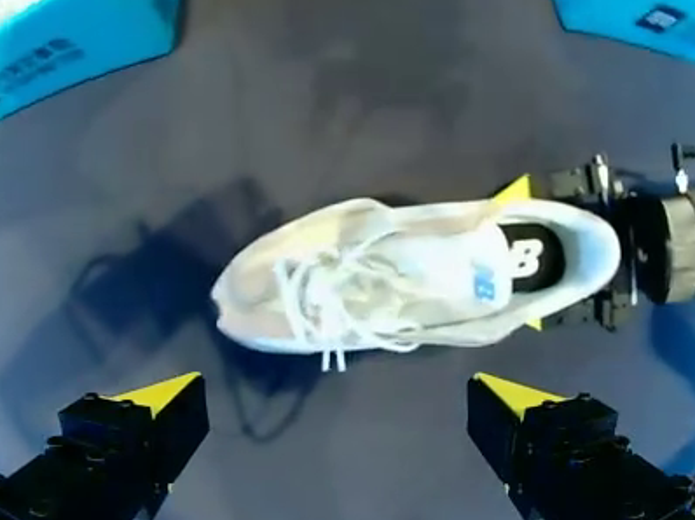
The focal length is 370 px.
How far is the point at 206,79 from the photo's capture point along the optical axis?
11.63 inches

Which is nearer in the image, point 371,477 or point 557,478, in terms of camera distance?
point 557,478

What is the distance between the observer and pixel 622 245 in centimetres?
21.3

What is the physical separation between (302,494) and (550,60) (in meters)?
0.507

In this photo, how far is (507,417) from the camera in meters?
0.083

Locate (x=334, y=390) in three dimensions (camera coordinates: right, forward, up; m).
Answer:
(-0.011, 0.312, -0.115)

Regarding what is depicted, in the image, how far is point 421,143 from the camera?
299 mm

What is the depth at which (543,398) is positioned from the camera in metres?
0.084

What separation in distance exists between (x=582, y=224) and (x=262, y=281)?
0.220m

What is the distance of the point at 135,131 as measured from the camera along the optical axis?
0.298m

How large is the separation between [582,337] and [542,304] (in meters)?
0.140

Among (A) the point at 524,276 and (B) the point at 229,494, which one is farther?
(B) the point at 229,494

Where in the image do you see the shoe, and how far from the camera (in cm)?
(395, 274), 21.1 cm

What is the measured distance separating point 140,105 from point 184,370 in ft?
0.851

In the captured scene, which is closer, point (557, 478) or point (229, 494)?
point (557, 478)

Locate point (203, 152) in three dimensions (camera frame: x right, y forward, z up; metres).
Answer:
(-0.128, 0.300, 0.094)

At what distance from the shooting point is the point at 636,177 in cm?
29.9

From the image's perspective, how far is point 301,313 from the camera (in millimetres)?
222
